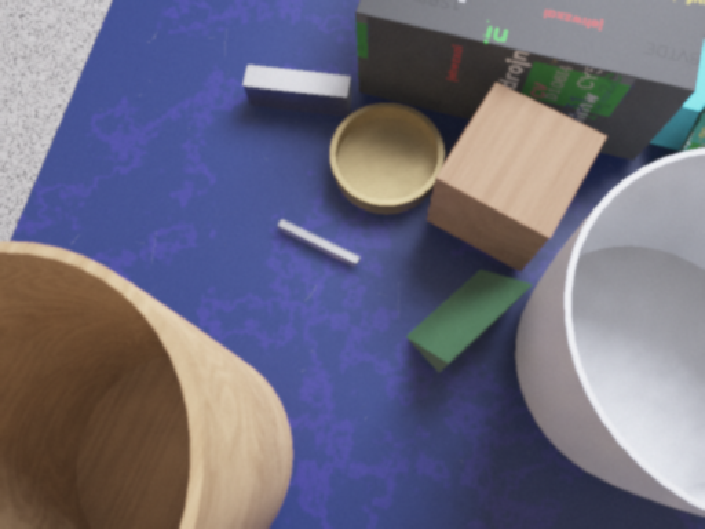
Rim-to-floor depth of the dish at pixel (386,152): 12mm
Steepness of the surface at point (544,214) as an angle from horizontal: 0°
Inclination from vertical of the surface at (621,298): 90°
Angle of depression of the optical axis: 73°
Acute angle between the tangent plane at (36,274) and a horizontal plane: 90°
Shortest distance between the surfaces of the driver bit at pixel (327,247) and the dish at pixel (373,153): 29mm
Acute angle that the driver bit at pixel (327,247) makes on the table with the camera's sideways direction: 28°
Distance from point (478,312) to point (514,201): 61mm
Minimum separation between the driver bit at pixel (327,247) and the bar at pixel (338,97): 79mm
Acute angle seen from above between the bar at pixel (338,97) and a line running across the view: 9°
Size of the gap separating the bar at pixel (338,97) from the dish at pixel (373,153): 8mm
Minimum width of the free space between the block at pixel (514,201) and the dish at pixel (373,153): 6mm
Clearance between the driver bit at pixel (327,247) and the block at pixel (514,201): 48mm
